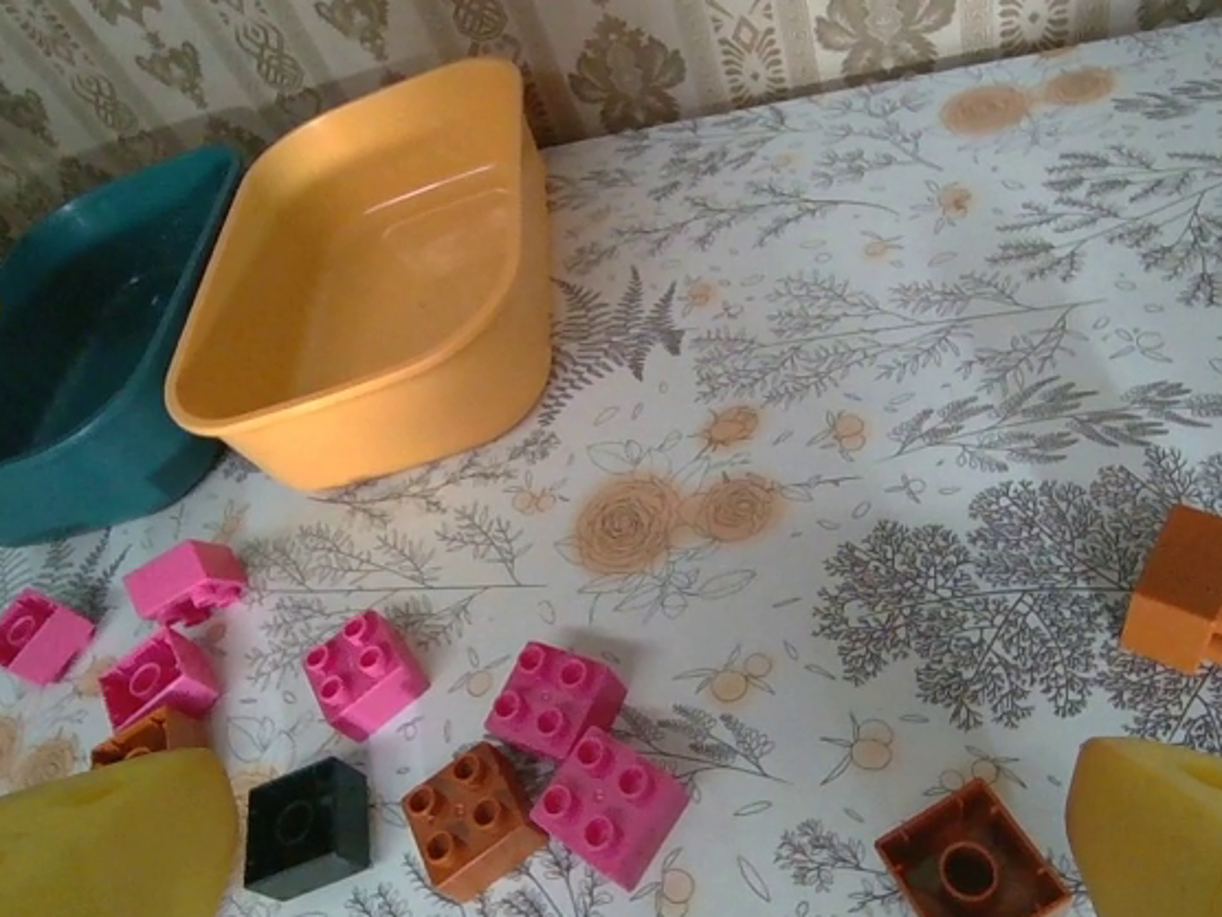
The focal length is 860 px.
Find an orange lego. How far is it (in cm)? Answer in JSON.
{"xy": [168, 731], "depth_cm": 30.1}
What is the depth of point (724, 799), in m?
0.250
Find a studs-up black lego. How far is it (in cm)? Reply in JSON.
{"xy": [310, 834], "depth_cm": 26.1}
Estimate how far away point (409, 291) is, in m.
0.462
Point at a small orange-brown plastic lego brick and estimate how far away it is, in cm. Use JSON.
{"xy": [1194, 594], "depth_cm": 21.3}
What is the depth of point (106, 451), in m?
0.367
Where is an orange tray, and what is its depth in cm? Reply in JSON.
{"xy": [368, 335], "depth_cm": 44.9}
